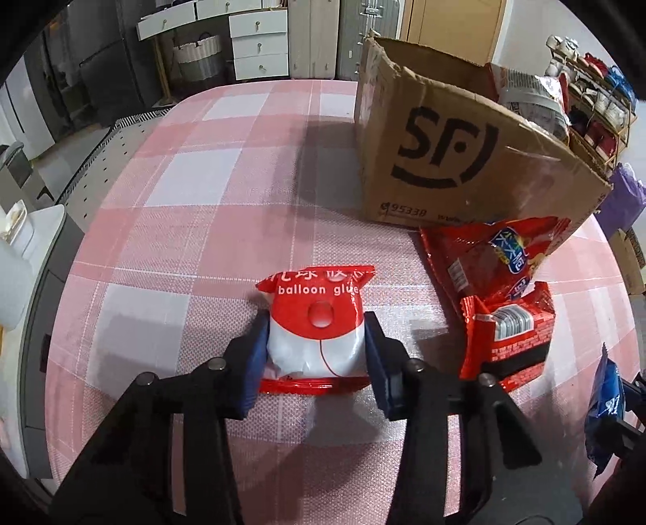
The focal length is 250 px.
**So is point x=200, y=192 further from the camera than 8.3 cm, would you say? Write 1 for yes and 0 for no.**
1

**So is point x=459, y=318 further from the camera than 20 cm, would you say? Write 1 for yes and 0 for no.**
0

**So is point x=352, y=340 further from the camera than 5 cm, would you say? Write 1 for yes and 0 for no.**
1

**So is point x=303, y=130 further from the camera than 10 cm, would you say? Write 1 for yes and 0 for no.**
1

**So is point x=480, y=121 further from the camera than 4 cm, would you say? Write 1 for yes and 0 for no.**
1

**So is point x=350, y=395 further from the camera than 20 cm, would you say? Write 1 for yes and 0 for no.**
0

